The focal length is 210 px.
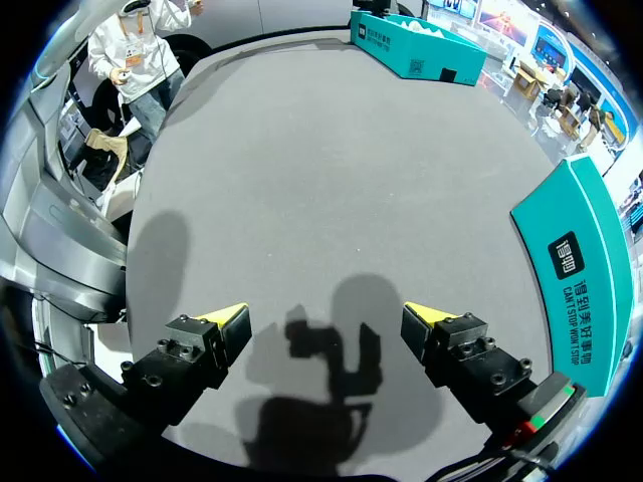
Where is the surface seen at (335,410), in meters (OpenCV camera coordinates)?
(0.009, 0.183, 0.160)

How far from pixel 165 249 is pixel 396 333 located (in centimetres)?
31.3

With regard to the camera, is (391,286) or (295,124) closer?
(391,286)

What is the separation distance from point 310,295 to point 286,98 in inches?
14.63

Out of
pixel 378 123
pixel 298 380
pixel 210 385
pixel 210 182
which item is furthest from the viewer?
pixel 378 123

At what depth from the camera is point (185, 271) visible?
0.225 m

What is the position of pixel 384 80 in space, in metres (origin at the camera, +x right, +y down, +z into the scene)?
(0.138, -0.354, 0.397)

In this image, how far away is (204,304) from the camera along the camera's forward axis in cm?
20.9

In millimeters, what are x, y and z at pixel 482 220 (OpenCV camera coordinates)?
(223, -15, 243)

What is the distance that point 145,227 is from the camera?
254mm

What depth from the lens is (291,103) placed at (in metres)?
0.356

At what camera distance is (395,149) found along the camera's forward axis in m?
0.297

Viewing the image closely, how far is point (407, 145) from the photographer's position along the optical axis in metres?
0.301

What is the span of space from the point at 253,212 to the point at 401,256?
0.186 meters

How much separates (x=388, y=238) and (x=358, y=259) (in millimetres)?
44

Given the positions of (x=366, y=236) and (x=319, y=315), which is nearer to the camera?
(x=319, y=315)

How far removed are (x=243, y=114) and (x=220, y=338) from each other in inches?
15.87

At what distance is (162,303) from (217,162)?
0.753 feet

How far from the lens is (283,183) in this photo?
0.274 metres

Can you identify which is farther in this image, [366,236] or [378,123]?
[378,123]

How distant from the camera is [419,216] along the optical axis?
0.815ft

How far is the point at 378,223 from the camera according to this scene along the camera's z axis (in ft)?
0.806

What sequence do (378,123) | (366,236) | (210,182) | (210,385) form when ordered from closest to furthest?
(210,385) < (366,236) < (210,182) < (378,123)
